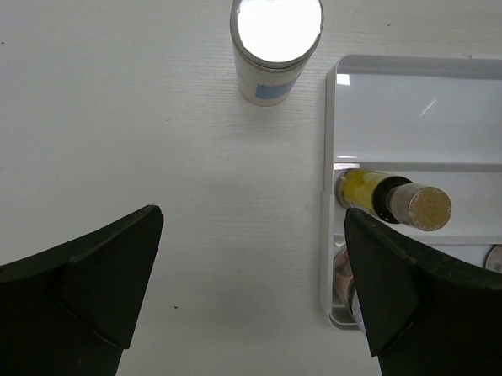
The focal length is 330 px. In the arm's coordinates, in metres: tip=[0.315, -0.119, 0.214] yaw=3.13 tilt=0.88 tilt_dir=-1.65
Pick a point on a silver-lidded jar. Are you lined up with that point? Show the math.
Silver-lidded jar: pixel (278, 14)
Spot straight below the gripper: (243, 192)
Gap right in the image ≈ 0.018 m
Gap up in the image ≈ 0.114 m
Image right, in the arm's axes = (cos(yaw), sin(yaw)) = (cos(3.13), sin(3.13)) = (-1.000, 0.012)
Image up, in the arm's axes = (-sin(yaw), cos(yaw)) = (-0.012, -1.000)
Move = gap right × image right + gap up × image up = 0.018 × (-1.000, 0.012) + 0.114 × (-0.012, -1.000) = (-0.019, -0.114) m
Goal = tip + move = (0.315, -0.119) + (-0.019, -0.114) = (0.296, -0.233) m
Distance to move = √((-0.019)² + (-0.114)²) = 0.116 m
Lined up (within 0.02 m)? 0.116 ≥ 0.02, so no
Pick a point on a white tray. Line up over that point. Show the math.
White tray: pixel (448, 124)
Spot straight below the gripper: (243, 192)
Gap right in the image ≈ 0.219 m
Gap up in the image ≈ 0.074 m
Image right, in the arm's axes = (cos(yaw), sin(yaw)) = (cos(3.13), sin(3.13)) = (-1.000, 0.012)
Image up, in the arm's axes = (-sin(yaw), cos(yaw)) = (-0.012, -1.000)
Move = gap right × image right + gap up × image up = 0.219 × (-1.000, 0.012) + 0.074 × (-0.012, -1.000) = (-0.220, -0.071) m
Goal = tip + move = (0.315, -0.119) + (-0.220, -0.071) = (0.095, -0.190) m
Distance to move = √((-0.220)² + (-0.071)²) = 0.231 m
Lined up before moving (within 0.02 m)? 0.231 ≥ 0.02, so no
